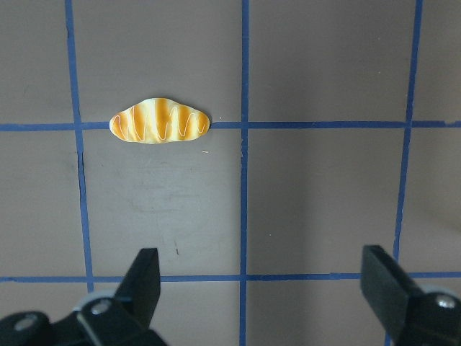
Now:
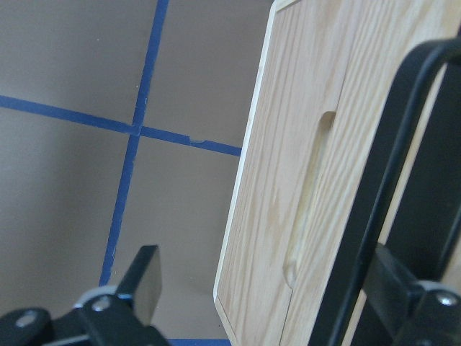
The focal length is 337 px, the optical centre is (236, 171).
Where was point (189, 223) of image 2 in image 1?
[451, 183]
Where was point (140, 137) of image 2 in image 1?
[412, 128]
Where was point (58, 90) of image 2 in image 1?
[359, 110]
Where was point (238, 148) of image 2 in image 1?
out of view
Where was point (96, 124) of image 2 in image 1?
[383, 126]
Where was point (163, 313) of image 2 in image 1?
[440, 251]
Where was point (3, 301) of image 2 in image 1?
[339, 250]
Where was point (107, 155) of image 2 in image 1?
[392, 145]
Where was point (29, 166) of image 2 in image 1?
[347, 161]
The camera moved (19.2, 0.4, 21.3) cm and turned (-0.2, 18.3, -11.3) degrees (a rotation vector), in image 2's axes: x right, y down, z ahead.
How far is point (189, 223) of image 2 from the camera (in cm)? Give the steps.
In image 1: (451, 183)
Lens distortion: small
With the camera's turn undone = (451, 183) rotated by (0.2, -18.3, 11.3) degrees = (317, 207)
Disparity in x = 317 - 189 = 128 px
Pixels from centre = 317 - 236 = 81 px
Depth = (focal length * move right - pixels from centre * move ahead) / disparity = (337 * 19.2 - 81 * 21.3) / 128 = (6470.4 - 1725.3) / 128 = 4745.1 / 128 = 37.1 cm
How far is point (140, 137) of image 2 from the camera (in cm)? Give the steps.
In image 1: (412, 128)
Lens distortion: small
With the camera's turn undone = (412, 128) rotated by (0.2, -18.3, 11.3) degrees = (296, 153)
Disparity in x = 296 - 140 = 156 px
Pixels from centre = 296 - 236 = 60 px
Depth = (focal length * move right - pixels from centre * move ahead) / disparity = (337 * 19.2 - 60 * 21.3) / 156 = (6470.4 - 1278) / 156 = 5192.4 / 156 = 33.3 cm
